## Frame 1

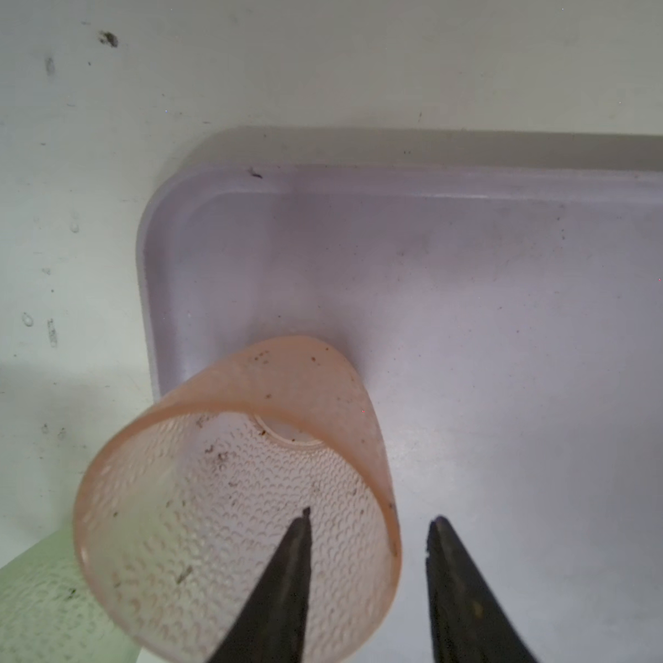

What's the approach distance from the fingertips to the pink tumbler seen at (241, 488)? approx. 3.6 cm
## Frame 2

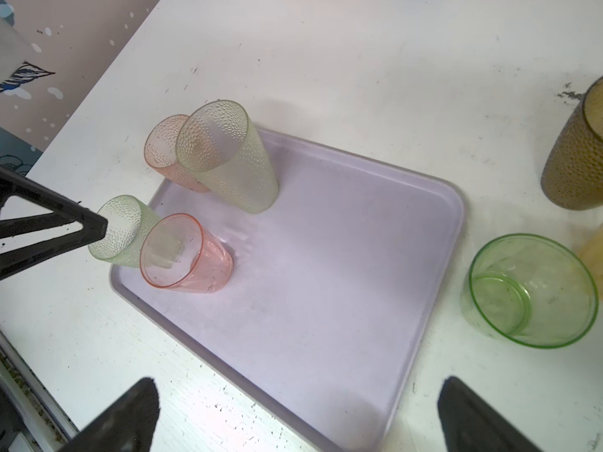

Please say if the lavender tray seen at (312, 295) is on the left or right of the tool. right
